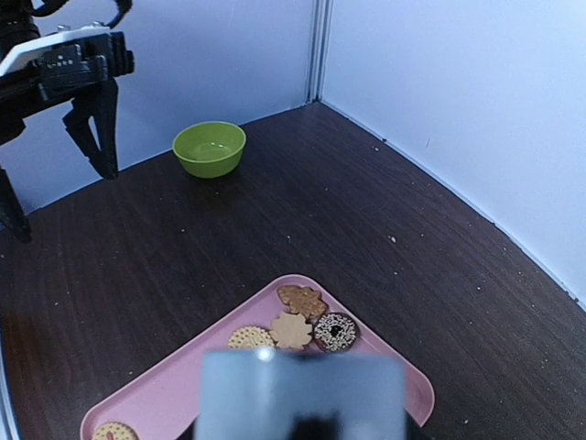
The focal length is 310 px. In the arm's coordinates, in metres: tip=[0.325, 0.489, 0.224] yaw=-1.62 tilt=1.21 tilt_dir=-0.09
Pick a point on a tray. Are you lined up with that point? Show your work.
Tray: at (157, 403)
Going straight down, the gripper lands at: (284, 437)
Offset right in the picture ~ -0.123 m
Offset up in the picture ~ 0.020 m
Picture right, in the arm's axes = (cos(yaw), sin(yaw)) = (cos(-1.62), sin(-1.62)) = (-0.049, -0.999)
Picture up, in the arm's axes = (-sin(yaw), cos(yaw)) = (0.999, -0.049)
Move = offset right * picture right + offset up * picture up = -0.123 * (-0.049, -0.999) + 0.020 * (0.999, -0.049) = (0.026, 0.122) m
New position = tip + move = (0.325, 0.489) + (0.026, 0.122) = (0.351, 0.611) m
Length of the move = sqrt(0.026**2 + 0.122**2) = 0.125 m
Lined up (within 0.02 m)? 0.125 >= 0.02, so no
